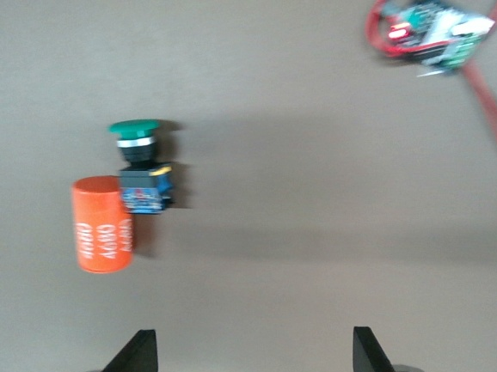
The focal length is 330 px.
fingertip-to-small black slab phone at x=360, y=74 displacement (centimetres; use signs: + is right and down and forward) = small black slab phone not visible
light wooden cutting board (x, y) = not visible
green-capped button visible = yep
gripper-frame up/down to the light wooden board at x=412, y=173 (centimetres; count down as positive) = not in this picture
